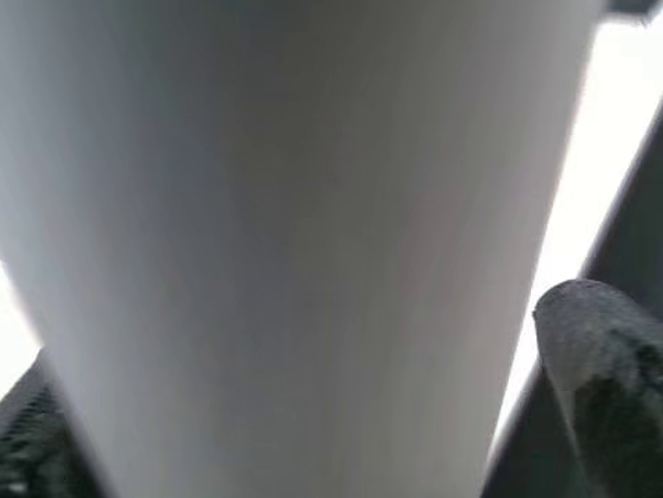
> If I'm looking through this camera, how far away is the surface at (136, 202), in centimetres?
4.2 centimetres
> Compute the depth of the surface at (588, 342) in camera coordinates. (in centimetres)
7.8 centimetres
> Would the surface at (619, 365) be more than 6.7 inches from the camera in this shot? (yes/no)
No
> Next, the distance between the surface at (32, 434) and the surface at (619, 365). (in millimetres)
70 millimetres
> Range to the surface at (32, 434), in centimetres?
6.1 centimetres
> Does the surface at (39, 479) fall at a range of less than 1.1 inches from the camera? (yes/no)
No
